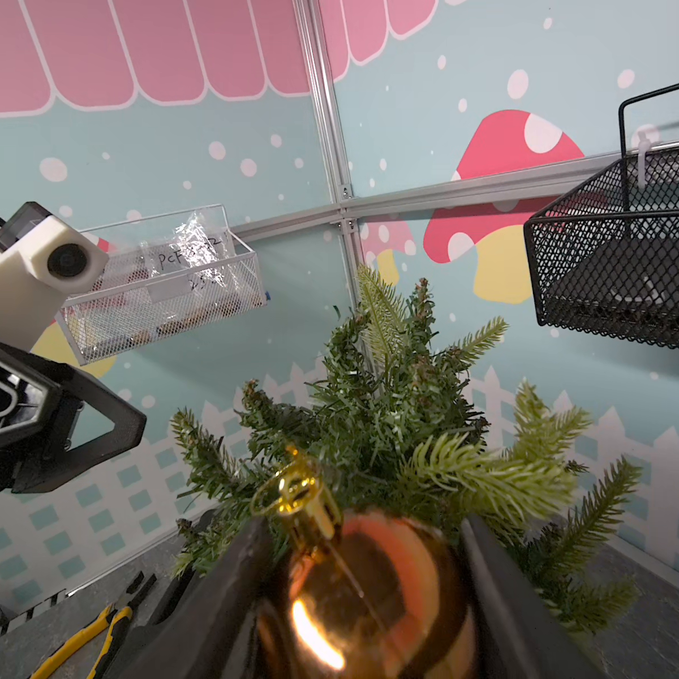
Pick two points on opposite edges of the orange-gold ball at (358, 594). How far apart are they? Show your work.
True span ≈ 3.7 cm
Edge pixels: (271, 594), (467, 594)
Span in the image = 467 - 271 = 196 px
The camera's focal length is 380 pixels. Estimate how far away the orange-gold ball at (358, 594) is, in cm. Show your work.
Distance = focal length × true span / span in the image = 380 × 3.7 / 196 = 7.2 cm
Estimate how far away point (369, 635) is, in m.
0.065
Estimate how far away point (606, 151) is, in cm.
38.7
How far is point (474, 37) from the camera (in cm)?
46.7
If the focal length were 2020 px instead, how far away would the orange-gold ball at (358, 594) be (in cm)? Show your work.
Distance = focal length × true span / span in the image = 2020 × 3.7 / 196 = 38.1 cm
